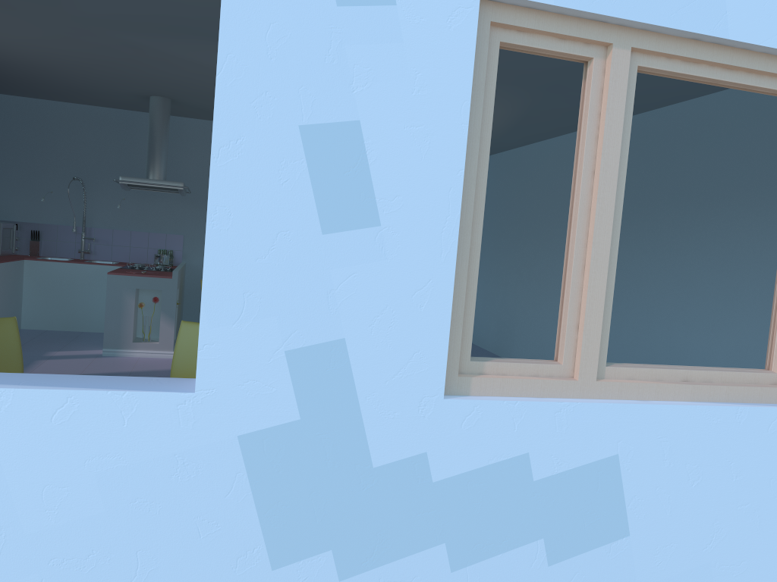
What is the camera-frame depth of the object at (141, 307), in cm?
613.6
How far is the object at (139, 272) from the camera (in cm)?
626.1
